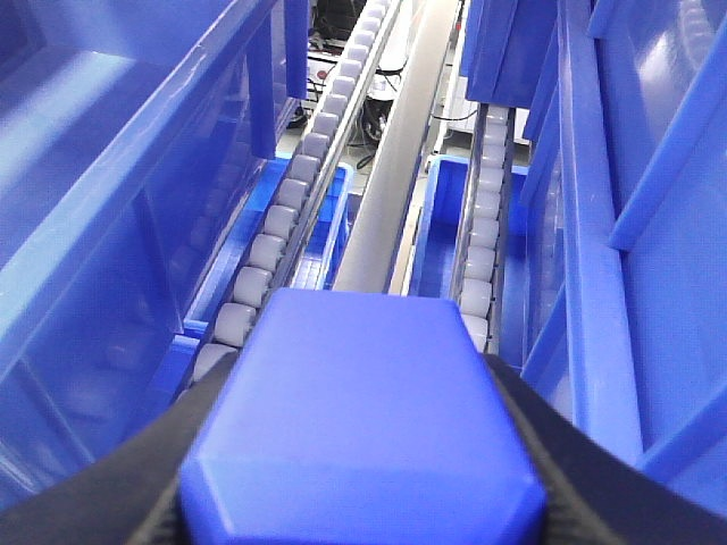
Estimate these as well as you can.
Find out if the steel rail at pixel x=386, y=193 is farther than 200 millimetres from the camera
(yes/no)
yes

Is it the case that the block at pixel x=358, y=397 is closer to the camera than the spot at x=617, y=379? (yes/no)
yes

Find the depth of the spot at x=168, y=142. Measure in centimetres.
approx. 28.7 centimetres

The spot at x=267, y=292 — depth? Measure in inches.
approx. 17.6 inches

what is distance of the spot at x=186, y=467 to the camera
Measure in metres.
approx. 0.071 metres

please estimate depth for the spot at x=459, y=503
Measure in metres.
approx. 0.066 metres

